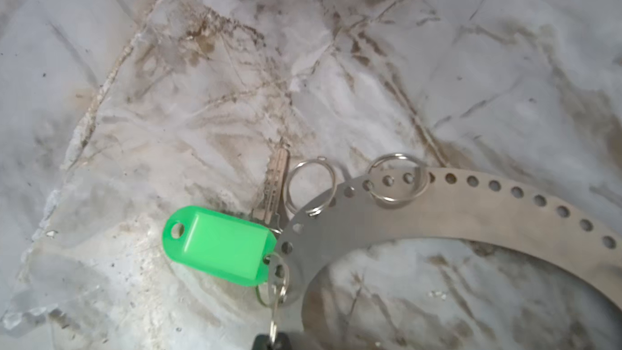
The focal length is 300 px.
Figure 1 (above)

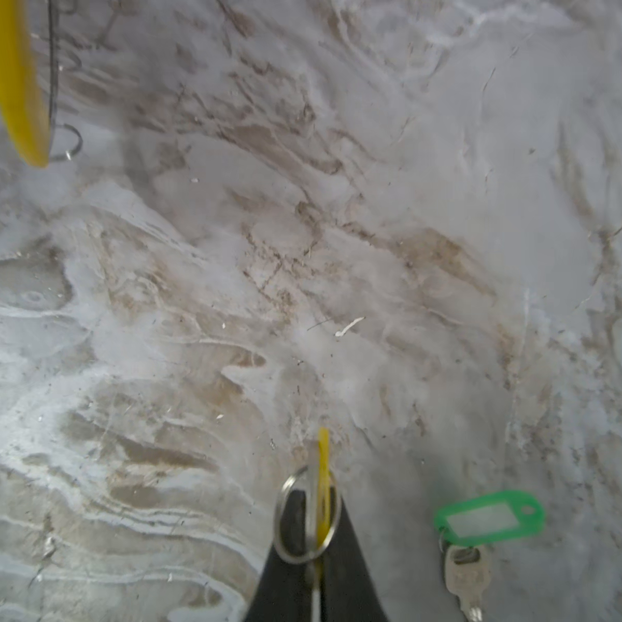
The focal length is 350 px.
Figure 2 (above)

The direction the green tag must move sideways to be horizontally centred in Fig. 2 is left.
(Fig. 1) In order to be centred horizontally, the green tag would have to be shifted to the right.
